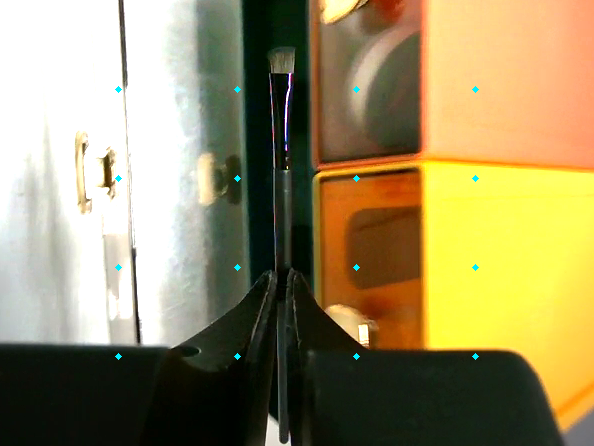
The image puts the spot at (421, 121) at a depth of 15.1 centimetres.
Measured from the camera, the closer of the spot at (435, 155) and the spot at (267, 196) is the spot at (435, 155).
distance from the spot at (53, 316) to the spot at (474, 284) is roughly 27.9 centimetres
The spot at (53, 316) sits 27.8 centimetres from the camera.
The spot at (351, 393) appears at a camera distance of 3.8 centimetres.
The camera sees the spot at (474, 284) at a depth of 17.0 centimetres.
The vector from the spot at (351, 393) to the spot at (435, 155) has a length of 13.0 centimetres.
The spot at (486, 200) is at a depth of 17.2 centimetres.
